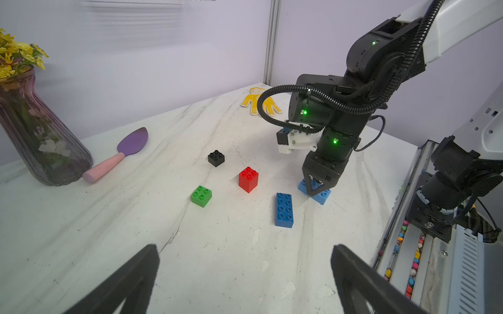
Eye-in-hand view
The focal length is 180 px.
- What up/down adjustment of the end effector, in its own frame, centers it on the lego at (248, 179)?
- 0.133 m down
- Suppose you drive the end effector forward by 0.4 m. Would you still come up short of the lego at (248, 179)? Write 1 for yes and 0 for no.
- 0
